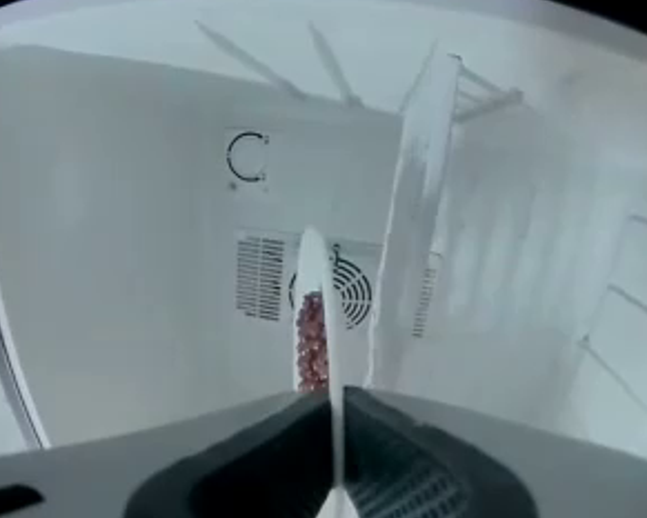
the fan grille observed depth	0.307 m
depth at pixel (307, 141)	0.276 m
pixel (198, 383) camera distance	0.350 m
